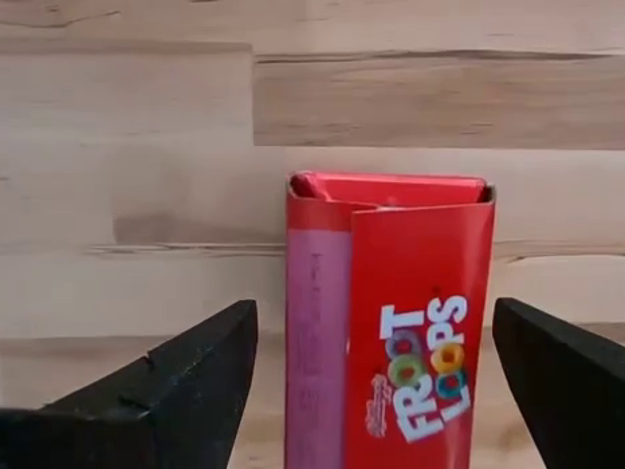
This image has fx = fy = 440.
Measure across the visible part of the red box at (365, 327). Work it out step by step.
Real size ≈ 3.7 cm
Edge pixels: (287, 327), (480, 329)
Size in the image = √((480 − 287)² + (329 − 327)²) = 193 px
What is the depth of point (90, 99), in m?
0.183
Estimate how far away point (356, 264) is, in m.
0.076
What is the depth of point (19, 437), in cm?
3.7
